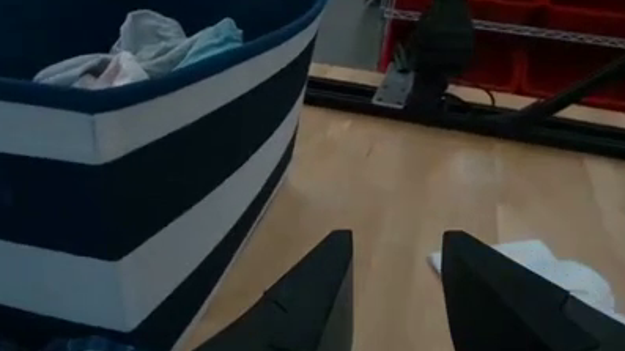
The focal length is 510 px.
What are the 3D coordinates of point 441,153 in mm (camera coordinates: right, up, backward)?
(180, 31, -699)

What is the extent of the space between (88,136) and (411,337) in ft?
1.018

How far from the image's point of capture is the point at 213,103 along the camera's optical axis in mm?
290

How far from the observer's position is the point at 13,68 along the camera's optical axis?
0.472m

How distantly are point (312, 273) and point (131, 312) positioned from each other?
0.258 m

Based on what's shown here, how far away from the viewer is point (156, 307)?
0.337 meters

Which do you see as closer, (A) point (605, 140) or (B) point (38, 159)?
(B) point (38, 159)

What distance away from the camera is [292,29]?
339 mm

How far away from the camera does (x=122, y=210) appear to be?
0.865 ft

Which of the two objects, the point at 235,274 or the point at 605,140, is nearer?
the point at 235,274

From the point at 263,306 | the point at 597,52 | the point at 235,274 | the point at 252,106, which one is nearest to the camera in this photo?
the point at 263,306

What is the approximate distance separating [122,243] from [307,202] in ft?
1.072

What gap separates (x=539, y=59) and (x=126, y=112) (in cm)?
203.9

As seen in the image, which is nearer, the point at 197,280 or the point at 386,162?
the point at 197,280

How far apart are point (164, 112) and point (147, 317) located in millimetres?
145

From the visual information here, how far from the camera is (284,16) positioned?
0.537 meters

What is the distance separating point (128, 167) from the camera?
0.829 ft

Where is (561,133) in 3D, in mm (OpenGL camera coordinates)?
(375, 64, -738)

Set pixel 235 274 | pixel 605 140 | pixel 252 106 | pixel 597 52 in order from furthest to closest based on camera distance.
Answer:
1. pixel 597 52
2. pixel 605 140
3. pixel 235 274
4. pixel 252 106

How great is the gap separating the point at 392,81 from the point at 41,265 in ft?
2.150

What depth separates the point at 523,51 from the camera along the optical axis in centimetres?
196.3

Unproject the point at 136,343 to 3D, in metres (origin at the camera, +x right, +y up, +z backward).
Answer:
(-0.110, -0.106, -0.331)

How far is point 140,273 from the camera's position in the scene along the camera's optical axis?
302 millimetres
